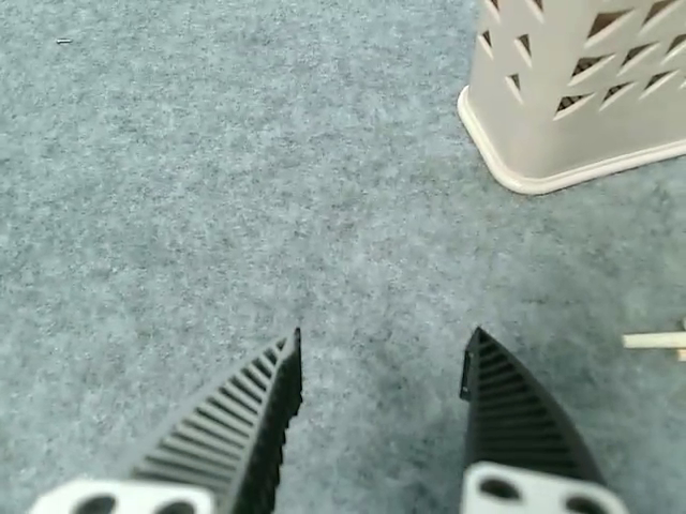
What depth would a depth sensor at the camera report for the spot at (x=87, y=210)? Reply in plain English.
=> The spot at (x=87, y=210) has a depth from the camera of 7.7 inches.
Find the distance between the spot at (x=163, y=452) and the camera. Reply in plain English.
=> The spot at (x=163, y=452) has a depth from the camera of 3.4 inches.
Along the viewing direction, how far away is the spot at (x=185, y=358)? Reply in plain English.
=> The spot at (x=185, y=358) sits 6.6 inches from the camera.
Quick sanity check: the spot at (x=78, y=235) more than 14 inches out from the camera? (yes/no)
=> No.
